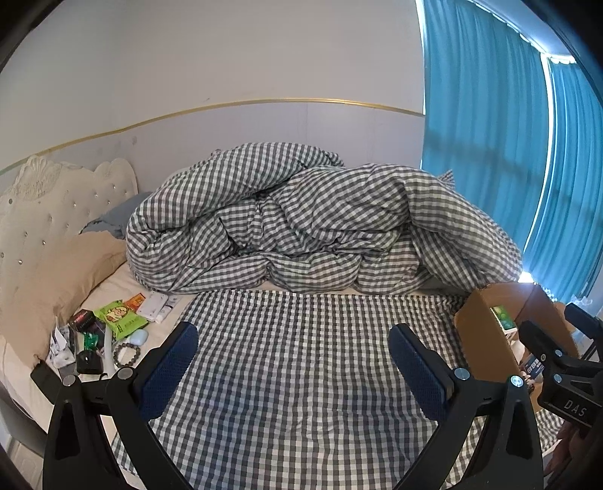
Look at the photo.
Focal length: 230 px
Is the point at x=215, y=97 out past 2000 millimetres from the camera? -> No.
Give an estimate of the distance between the point at x=321, y=414 and the point at x=328, y=108. Reply in plain English. -> 1385 millimetres or so.
is the point at x=321, y=414 nearer to camera compared to the point at x=132, y=237 -> Yes.
Depth to the point at x=328, y=239, please. Reply in plain English. -> Depth: 566 millimetres.
Along the viewing direction, how far away is the point at x=328, y=108? Reply in plain English. -> About 1127 millimetres.
